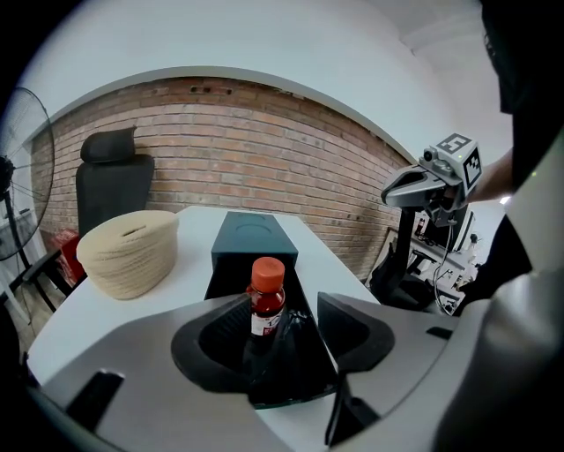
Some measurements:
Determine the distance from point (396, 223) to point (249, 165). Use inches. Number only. 60.5
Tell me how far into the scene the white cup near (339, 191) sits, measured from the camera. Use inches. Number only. not in view
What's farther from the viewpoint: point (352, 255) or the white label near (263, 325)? point (352, 255)
